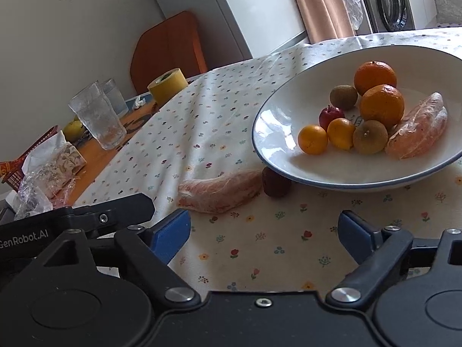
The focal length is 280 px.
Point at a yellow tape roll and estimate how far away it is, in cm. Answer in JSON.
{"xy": [165, 86], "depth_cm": 54.4}
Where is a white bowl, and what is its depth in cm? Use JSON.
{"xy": [424, 71], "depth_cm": 24.2}
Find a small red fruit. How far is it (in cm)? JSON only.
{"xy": [330, 114], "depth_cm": 24.6}
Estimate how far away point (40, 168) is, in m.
0.42
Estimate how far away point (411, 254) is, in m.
0.08
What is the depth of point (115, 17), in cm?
114.0
